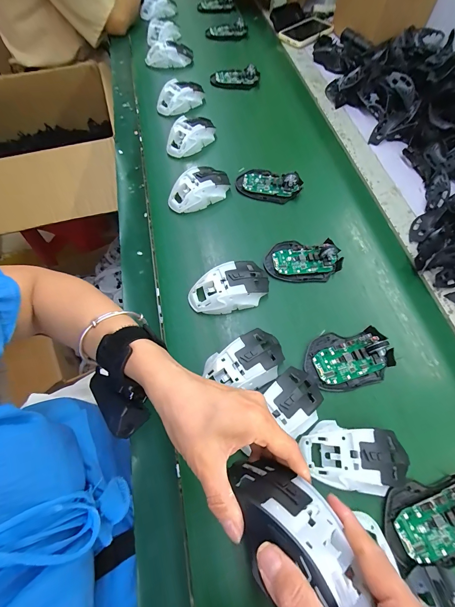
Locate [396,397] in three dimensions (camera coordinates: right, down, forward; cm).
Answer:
(21.7, 12.0, 35.4)

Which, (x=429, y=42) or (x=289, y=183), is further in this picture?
(x=429, y=42)

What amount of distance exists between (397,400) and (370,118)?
0.622 metres

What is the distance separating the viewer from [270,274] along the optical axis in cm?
42.2

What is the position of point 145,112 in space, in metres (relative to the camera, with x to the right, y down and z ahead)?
(-0.185, -0.431, 0.622)

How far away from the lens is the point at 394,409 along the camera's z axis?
35.1 centimetres

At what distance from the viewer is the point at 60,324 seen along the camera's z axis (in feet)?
0.912

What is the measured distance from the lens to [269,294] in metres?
0.405

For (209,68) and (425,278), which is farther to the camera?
(209,68)

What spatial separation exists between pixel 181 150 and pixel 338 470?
56.9 centimetres

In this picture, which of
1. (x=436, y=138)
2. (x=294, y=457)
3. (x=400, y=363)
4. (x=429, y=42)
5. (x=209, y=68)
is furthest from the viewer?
(x=209, y=68)

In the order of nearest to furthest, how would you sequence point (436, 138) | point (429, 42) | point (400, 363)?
point (400, 363) → point (436, 138) → point (429, 42)

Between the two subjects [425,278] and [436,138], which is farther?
[436,138]

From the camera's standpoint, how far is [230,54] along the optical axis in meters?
0.759

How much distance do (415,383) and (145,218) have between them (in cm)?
47.3

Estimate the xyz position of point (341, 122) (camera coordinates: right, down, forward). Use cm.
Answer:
(25.1, -39.9, 60.7)

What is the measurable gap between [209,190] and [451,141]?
1.604 ft

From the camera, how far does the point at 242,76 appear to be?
26.10 inches

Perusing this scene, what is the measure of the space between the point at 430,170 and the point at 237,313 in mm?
463

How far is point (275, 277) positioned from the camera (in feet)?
1.385

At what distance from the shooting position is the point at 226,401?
20.5cm

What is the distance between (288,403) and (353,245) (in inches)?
11.23

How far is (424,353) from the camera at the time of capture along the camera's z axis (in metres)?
0.372
